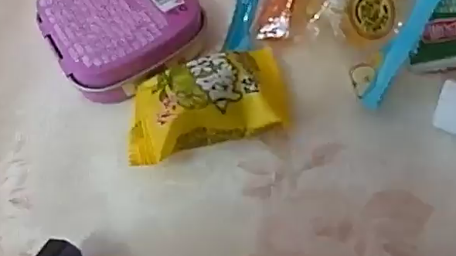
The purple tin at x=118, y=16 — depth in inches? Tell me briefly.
Close to 5.5 in.
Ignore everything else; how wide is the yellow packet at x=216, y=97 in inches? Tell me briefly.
Roughly 0.9 in.
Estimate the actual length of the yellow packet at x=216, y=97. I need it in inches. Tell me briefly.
I make the yellow packet at x=216, y=97 about 1.7 in.
